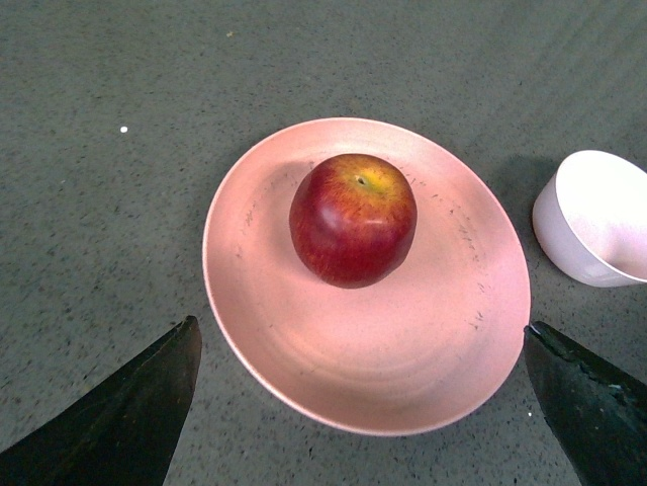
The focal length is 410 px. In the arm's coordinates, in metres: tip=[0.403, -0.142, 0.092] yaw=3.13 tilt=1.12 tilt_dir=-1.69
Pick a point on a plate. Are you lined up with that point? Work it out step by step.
Plate: at (400, 354)
Where the gripper would land if lowered vertically: (270, 431)
Gap right in the picture ≈ 0.079 m
Gap up in the picture ≈ 0.049 m
Picture right, in the arm's axes = (cos(yaw), sin(yaw)) = (cos(3.13), sin(3.13)) = (-1.000, 0.012)
Picture up, in the arm's axes = (-sin(yaw), cos(yaw)) = (-0.012, -1.000)
Move = gap right * picture right + gap up * picture up = 0.079 * (-1.000, 0.012) + 0.049 * (-0.012, -1.000) = (-0.080, -0.048) m
Goal = tip + move = (0.403, -0.142) + (-0.080, -0.048) = (0.323, -0.190) m
Length of the move = sqrt((-0.080)^2 + (-0.048)^2) = 0.093 m
Lined up (within 0.02 m)? 0.093 >= 0.02, so no
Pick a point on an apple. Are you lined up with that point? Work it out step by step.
Apple: at (354, 212)
Where the gripper would land if lowered vertically: (270, 431)
Gap right in the picture ≈ 0.028 m
Gap up in the picture ≈ 0.102 m
Picture right, in the arm's axes = (cos(yaw), sin(yaw)) = (cos(3.13), sin(3.13)) = (-1.000, 0.012)
Picture up, in the arm's axes = (-sin(yaw), cos(yaw)) = (-0.012, -1.000)
Move = gap right * picture right + gap up * picture up = 0.028 * (-1.000, 0.012) + 0.102 * (-0.012, -1.000) = (-0.029, -0.102) m
Goal = tip + move = (0.403, -0.142) + (-0.029, -0.102) = (0.374, -0.244) m
Length of the move = sqrt((-0.029)^2 + (-0.102)^2) = 0.106 m
Lined up (within 0.02 m)? 0.106 >= 0.02, so no
